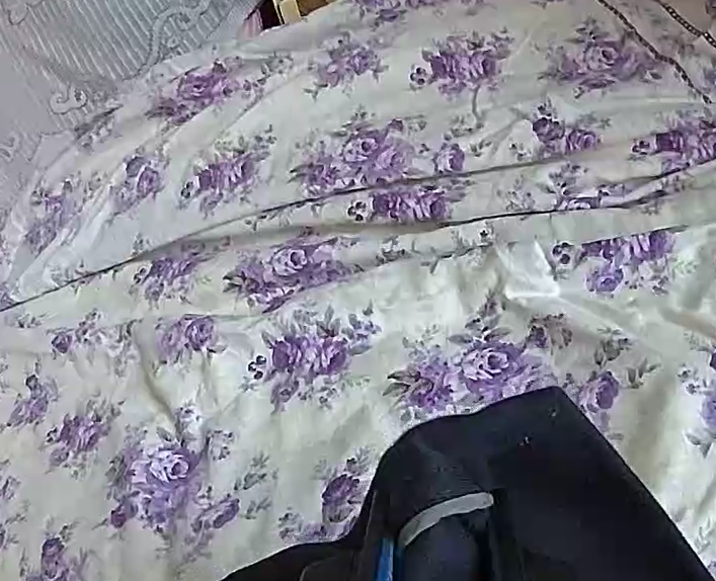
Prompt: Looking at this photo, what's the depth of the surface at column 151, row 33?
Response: ~43.1 cm.

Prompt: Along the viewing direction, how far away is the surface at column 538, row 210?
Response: ~29.8 cm.

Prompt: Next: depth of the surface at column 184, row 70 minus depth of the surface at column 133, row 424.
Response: ~12.0 cm.

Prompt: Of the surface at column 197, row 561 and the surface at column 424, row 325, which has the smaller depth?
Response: The surface at column 197, row 561.

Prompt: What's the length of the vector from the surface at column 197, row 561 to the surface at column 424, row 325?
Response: ~14.0 cm.

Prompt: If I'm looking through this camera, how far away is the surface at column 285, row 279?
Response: ~32.6 cm.

